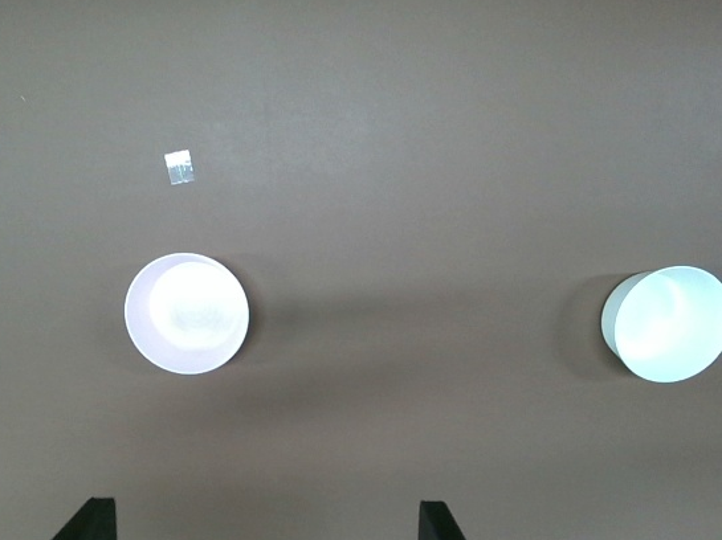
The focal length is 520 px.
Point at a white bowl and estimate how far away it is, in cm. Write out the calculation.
Location: (187, 303)
Opposite edges: (125, 313), (248, 313)
Size in pixels = 248 − 125 = 123 px
Physical size ≈ 12.1 cm
Distance = focal length × physical size / size in pixels = 520 × 12.1 / 123 = 51.2 cm
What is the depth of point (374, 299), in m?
0.535
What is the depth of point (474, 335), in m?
0.545
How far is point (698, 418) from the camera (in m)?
0.569
